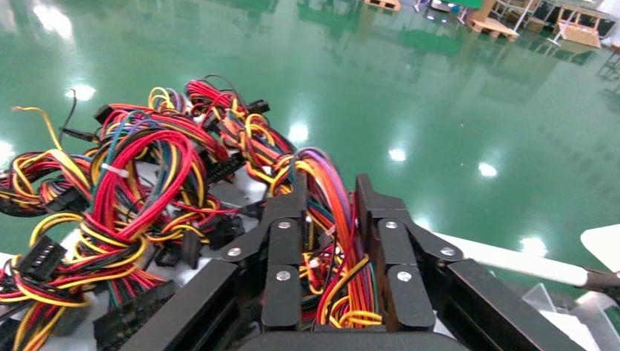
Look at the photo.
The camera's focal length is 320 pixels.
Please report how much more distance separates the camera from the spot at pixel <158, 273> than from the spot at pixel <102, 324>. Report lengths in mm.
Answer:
Approx. 42 millimeters
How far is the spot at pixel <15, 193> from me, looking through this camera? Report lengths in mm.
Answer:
Approx. 255 millimeters
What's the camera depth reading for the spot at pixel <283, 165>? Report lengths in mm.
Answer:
Approx. 227 millimeters
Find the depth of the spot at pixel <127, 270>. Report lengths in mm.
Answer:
Approx. 185 millimeters
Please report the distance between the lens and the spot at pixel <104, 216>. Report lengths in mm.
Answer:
Approx. 190 millimeters
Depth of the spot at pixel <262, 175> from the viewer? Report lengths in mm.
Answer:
Approx. 235 millimeters
